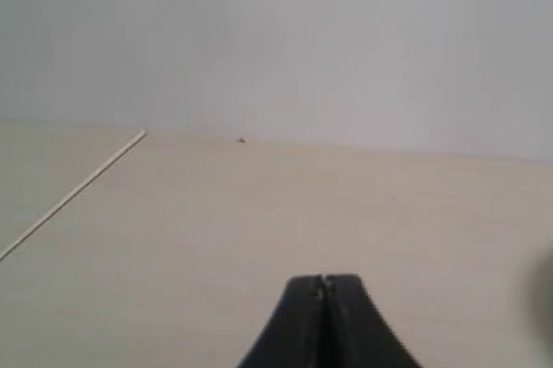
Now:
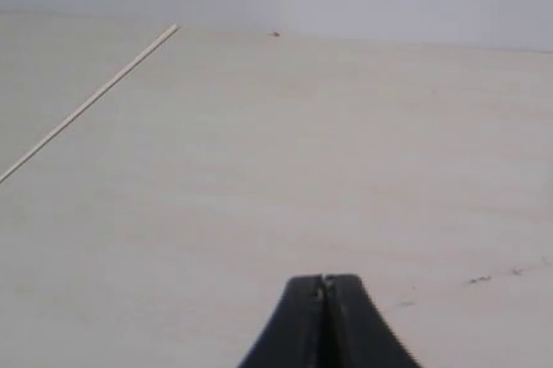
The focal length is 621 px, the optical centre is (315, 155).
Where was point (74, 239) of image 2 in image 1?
[30, 360]
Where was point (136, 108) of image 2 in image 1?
[99, 216]
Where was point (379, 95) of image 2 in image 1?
[341, 202]
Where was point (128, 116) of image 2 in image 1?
[91, 226]
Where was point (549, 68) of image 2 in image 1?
[502, 175]
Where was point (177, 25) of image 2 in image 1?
[144, 131]
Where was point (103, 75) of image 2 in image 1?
[67, 182]
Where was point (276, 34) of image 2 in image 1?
[242, 140]
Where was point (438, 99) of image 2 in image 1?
[398, 205]
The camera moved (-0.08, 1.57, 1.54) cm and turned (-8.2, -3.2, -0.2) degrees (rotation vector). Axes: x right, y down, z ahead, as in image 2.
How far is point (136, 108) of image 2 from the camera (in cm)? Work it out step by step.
Match in image 1: (99, 216)
Lens distortion: small
With the camera's turn undone = (99, 216) rotated by (8.2, 3.2, 0.2) degrees = (138, 126)
Parallax in y = 126 - 108 = 18 px
Pixels from centre = 126 - 155 = -29 px
Depth = (focal length × move down - pixels from centre × move ahead) / parallax = (621 × 1.57 - (-29) × 1.54) / 18 = (974.97 - (-44.66)) / 18 = 1019.63 / 18 = 56.6 cm
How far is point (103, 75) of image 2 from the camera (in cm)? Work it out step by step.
Match in image 1: (67, 182)
Lens distortion: small
With the camera's turn undone = (67, 182) rotated by (8.2, 3.2, 0.2) degrees = (106, 92)
Parallax in y = 92 - 75 = 17 px
Pixels from centre = 92 - 155 = -63 px
Depth = (focal length × move down - pixels from centre × move ahead) / parallax = (621 × 1.57 - (-63) × 1.54) / 17 = (974.97 - (-97.02)) / 17 = 1071.99 / 17 = 63.1 cm
